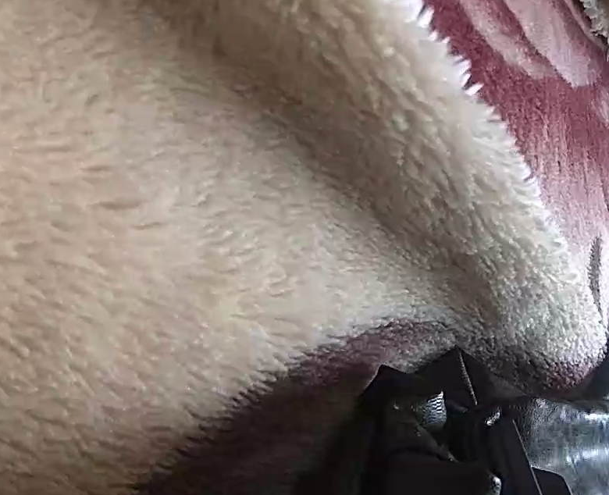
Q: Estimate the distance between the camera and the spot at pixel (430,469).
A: about 9.1 cm
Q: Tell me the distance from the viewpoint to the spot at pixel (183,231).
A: about 9.7 cm
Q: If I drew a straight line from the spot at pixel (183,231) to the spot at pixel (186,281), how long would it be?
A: about 1.0 cm
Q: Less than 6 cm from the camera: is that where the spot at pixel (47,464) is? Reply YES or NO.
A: NO
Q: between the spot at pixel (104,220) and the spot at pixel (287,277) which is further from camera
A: the spot at pixel (287,277)
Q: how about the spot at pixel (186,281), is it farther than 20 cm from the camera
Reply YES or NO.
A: NO
